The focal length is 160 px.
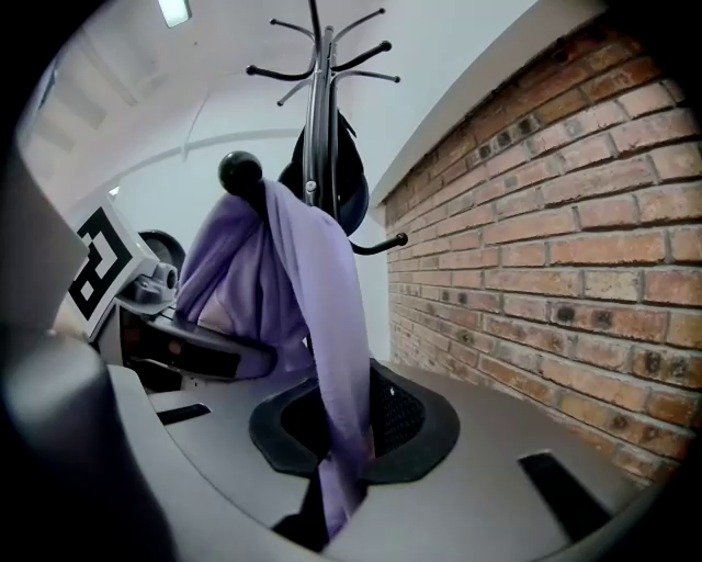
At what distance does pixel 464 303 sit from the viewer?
450 mm

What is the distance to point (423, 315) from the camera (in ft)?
2.159

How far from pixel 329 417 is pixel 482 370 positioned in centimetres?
50.6

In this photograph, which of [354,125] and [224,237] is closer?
[224,237]

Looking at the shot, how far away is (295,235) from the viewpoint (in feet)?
0.287

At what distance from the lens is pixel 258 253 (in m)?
0.104

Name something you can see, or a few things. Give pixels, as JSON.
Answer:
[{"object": "rack", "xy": [319, 99]}, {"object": "garment", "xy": [295, 295]}]

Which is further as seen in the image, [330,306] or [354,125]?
[354,125]

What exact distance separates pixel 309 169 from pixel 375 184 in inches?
25.57

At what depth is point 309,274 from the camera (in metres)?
0.085

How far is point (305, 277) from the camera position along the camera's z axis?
8.5cm

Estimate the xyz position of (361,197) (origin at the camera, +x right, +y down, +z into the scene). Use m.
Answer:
(0.007, -0.121, 0.228)

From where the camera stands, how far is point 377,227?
1.016m

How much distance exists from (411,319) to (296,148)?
0.760 meters

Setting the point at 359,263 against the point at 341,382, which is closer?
the point at 341,382

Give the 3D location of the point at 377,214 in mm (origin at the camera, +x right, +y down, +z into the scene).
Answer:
(135, -413, 1008)

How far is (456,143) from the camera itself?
0.391 m
